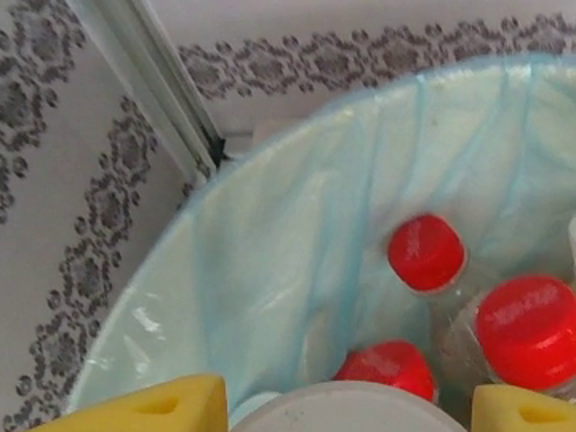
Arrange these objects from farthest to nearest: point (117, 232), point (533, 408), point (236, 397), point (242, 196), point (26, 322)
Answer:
point (117, 232), point (26, 322), point (236, 397), point (242, 196), point (533, 408)

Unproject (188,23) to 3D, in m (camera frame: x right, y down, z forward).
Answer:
(-0.083, -0.161, 0.526)

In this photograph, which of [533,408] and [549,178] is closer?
[533,408]

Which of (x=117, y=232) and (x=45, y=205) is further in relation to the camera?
(x=117, y=232)

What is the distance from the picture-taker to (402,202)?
260mm

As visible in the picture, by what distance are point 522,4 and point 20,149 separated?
14.67 inches

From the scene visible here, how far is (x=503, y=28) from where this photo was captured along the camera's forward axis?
48.0 cm

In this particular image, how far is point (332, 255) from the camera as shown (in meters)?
0.258

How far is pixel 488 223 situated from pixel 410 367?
0.086 m

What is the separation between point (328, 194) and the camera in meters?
0.234

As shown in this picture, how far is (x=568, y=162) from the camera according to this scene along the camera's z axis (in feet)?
0.751

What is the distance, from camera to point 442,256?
25.5 cm

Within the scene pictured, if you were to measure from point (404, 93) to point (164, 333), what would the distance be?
4.36 inches

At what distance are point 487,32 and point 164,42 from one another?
271 mm

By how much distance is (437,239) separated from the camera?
0.258m

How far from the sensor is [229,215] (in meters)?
0.214

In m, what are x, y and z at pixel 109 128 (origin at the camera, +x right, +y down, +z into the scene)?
(-0.144, -0.071, 0.524)
